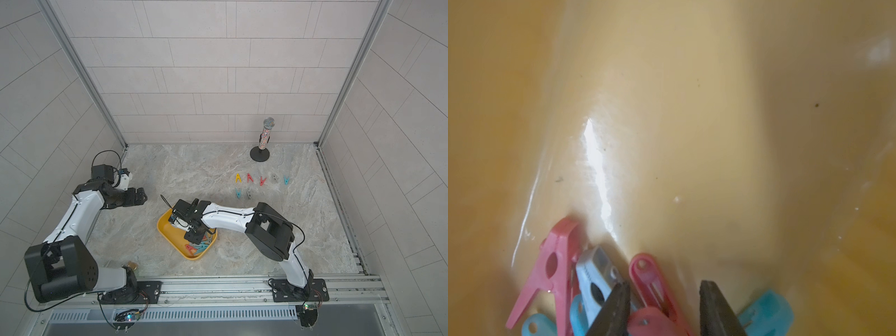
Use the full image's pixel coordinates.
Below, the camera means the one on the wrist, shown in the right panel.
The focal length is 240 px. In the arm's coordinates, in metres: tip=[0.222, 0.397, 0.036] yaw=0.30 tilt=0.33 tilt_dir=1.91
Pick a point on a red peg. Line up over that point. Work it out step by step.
Red peg: at (659, 328)
Spot straight below the gripper: (666, 272)
Offset right in the picture ≈ -0.002 m
Offset up in the picture ≈ -0.014 m
Picture right, in the arm's axes = (cos(yaw), sin(yaw)) = (cos(0.30), sin(0.30)) = (0.955, 0.296)
Picture up, in the arm's axes = (-sin(yaw), cos(yaw)) = (-0.296, 0.955)
Move = offset right · picture right + offset up · picture up = -0.002 · (0.955, 0.296) + (-0.014) · (-0.296, 0.955) = (0.002, -0.014) m
Goal = tip + move = (0.222, 0.397) + (0.002, -0.014) = (0.224, 0.383) m
Length of the move = √(0.002² + (-0.014)²) = 0.014 m
Lined up already (within 0.02 m)? 0.014 < 0.02, so yes
